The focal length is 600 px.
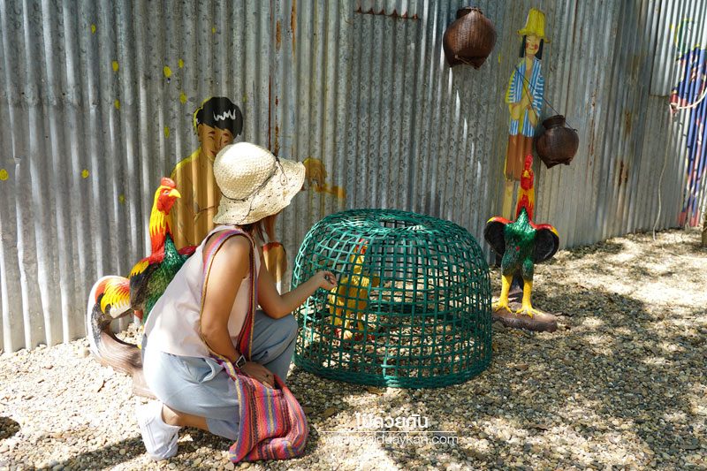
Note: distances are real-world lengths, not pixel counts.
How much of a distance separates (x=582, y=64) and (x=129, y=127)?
16.7 feet

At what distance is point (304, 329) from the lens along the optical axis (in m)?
3.74

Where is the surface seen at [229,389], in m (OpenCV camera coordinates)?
(-0.56, 0.69, 2.68)

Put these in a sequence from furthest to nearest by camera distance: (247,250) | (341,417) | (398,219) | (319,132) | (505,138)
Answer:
(505,138) > (319,132) > (398,219) > (341,417) > (247,250)

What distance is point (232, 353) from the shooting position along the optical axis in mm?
2752

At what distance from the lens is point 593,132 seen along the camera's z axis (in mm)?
7098

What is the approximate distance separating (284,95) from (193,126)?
2.53 feet

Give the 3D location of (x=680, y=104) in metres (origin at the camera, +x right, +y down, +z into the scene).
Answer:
(4.51, -1.80, 8.22)

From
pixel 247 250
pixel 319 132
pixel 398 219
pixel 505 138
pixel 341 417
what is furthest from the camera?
pixel 505 138

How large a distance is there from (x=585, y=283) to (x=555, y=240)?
1.70 m

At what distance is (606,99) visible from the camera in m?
7.17

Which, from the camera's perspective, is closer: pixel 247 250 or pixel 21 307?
pixel 247 250

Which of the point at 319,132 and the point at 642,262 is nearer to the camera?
the point at 319,132

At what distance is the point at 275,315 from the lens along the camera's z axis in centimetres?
302

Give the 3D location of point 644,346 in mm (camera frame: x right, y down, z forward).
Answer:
(2116, 809, 4340)

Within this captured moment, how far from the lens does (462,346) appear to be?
3.69 metres

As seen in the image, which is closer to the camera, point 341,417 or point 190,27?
point 341,417

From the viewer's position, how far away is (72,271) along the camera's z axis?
3836 mm

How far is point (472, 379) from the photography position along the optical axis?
366cm

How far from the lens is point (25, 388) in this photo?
3.38 metres

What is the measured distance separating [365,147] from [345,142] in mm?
205

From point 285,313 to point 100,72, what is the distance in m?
2.01

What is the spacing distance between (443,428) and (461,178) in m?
3.24
